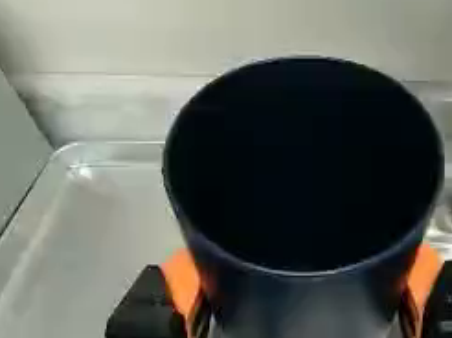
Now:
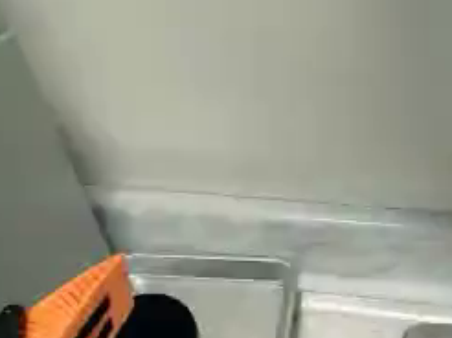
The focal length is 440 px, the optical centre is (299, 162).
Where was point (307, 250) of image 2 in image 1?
hidden
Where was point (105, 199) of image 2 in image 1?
[37, 87]
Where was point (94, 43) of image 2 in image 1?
out of view
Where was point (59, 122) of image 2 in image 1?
out of view
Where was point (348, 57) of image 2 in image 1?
out of view
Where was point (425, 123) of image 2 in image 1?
out of view
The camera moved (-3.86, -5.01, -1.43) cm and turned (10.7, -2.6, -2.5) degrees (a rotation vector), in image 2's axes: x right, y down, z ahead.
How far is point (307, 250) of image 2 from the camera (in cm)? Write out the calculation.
In image 1: hidden, so can't triangulate
Depth by eye ~ 52.3 cm
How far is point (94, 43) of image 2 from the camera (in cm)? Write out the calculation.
In image 1: out of view, so can't triangulate
Depth by eye ~ 43.9 cm
